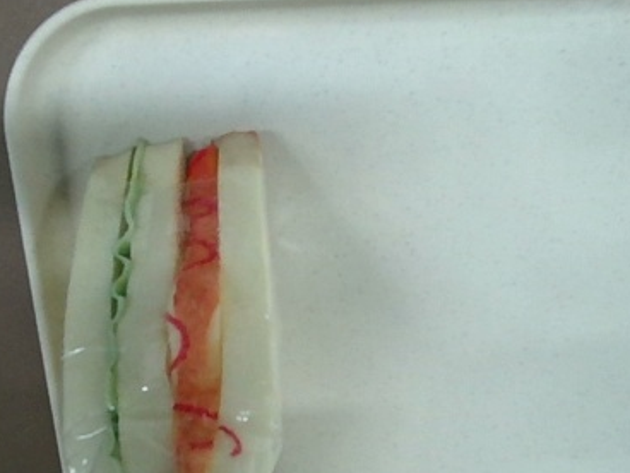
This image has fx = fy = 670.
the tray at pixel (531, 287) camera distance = 21cm.
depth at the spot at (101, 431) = 13cm.
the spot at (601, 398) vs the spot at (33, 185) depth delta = 4cm.
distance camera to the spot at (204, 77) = 18cm.
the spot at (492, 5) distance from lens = 19cm.
